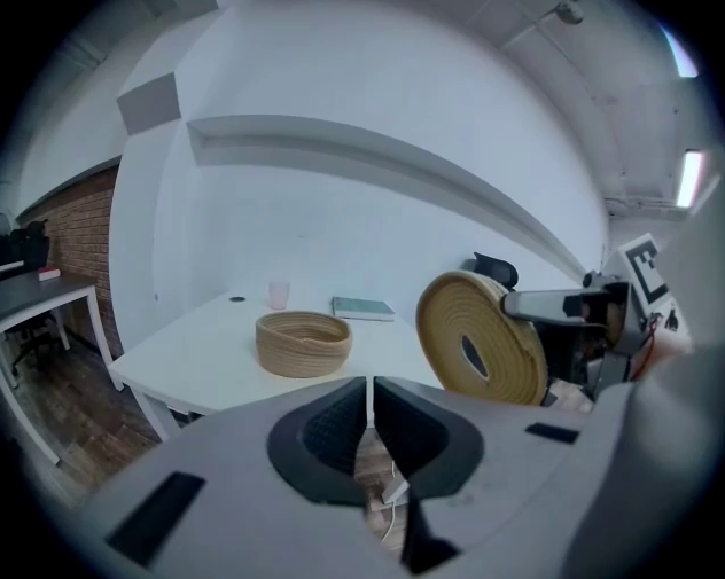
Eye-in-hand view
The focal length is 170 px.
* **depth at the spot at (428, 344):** 25 cm
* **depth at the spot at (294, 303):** 71 cm
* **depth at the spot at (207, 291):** 66 cm
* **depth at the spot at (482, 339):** 17 cm
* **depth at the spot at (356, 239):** 74 cm
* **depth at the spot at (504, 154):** 61 cm
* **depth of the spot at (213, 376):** 25 cm
